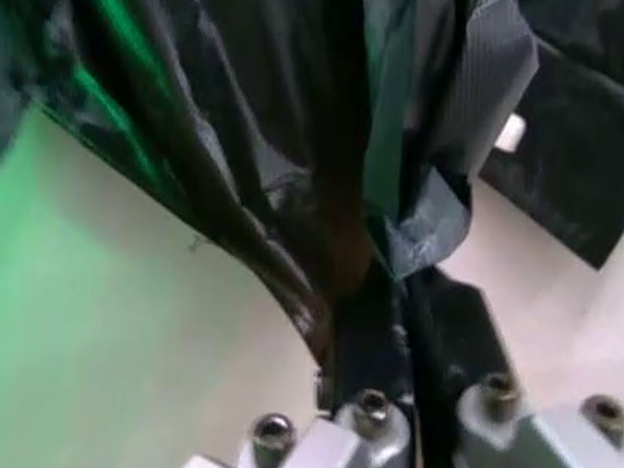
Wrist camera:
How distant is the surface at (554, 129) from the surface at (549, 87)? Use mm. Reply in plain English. The 3D distance between the surface at (549, 87) and the surface at (554, 129) comes to 30 millimetres.
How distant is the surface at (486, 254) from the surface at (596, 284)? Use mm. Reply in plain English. The 3D distance between the surface at (596, 284) and the surface at (486, 254) comes to 111 millimetres.
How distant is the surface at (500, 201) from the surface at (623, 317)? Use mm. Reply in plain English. The 3D distance between the surface at (623, 317) and the surface at (500, 201) comes to 149 millimetres.
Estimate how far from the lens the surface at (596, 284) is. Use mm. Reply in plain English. From the viewpoint of this photo, the surface at (596, 284) is 473 millimetres away.
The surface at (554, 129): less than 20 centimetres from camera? Nope
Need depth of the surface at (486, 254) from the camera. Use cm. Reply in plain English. The z-distance from the camera to the surface at (486, 254) is 52.2 centimetres.
